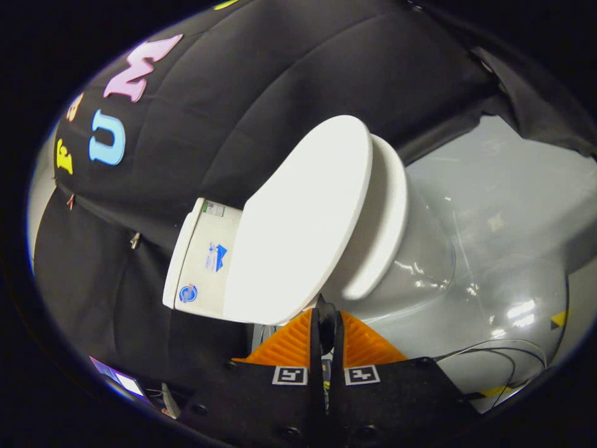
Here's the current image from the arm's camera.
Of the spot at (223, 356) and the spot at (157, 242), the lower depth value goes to the spot at (223, 356).
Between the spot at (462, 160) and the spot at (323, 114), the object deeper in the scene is the spot at (323, 114).
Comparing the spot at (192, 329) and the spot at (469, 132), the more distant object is the spot at (192, 329).
